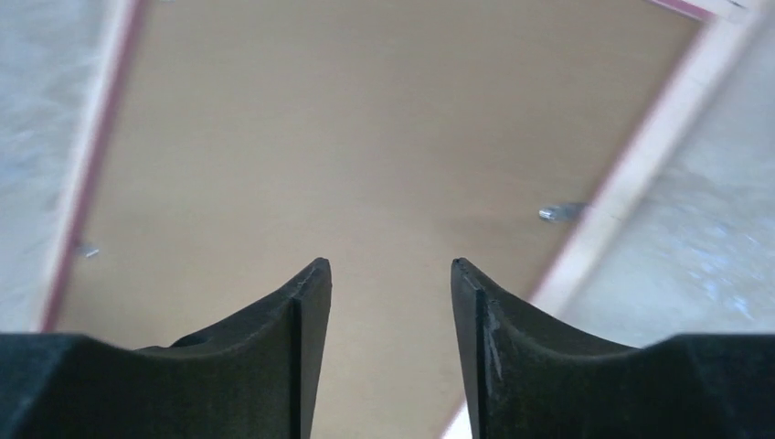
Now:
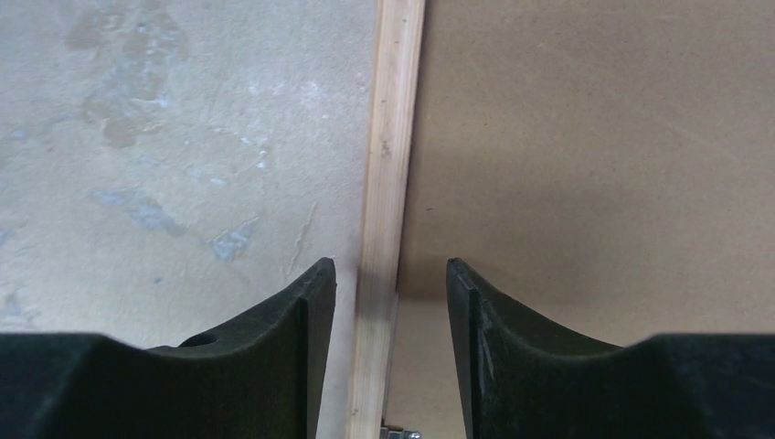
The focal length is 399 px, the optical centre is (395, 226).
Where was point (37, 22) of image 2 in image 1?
[36, 196]
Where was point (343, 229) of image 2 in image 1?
[157, 295]
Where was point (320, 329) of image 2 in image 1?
on the gripper
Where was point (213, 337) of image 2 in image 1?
on the gripper
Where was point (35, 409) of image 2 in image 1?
on the gripper
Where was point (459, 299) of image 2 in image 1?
on the gripper
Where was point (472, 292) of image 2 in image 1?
on the gripper
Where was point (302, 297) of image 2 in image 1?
on the gripper
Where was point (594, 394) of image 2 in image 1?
on the gripper
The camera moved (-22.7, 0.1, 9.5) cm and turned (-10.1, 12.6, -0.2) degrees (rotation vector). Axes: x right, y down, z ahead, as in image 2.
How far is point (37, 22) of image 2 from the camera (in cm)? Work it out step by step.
In image 1: (36, 196)
Lens distortion: small
Without the rotation = (36, 196) rotated by (10.1, -12.6, 0.2) degrees = (-185, 102)
Shift in x = -185 - 37 = -222 px
Pixels from centre = -185 - 395 = -580 px
Depth = (focal length · move right - pixels from centre · move ahead) / shift = (399 · (-22.7) - (-580) · 9.5) / (-222) = (-9057.3 - (-5510)) / (-222) = -3547.3 / (-222) = 16.0 cm
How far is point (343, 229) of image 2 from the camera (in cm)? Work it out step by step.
In image 1: (157, 295)
Lens distortion: small
Without the rotation = (157, 295) rotated by (10.1, -12.6, 0.2) degrees = (23, 228)
Shift in x = 23 - 343 = -320 px
Pixels from centre = 23 - 395 = -372 px
Depth = (focal length · move right - pixels from centre · move ahead) / shift = (399 · (-22.7) - (-372) · 9.5) / (-320) = (-9057.3 - (-3534)) / (-320) = -5523.3 / (-320) = 17.3 cm
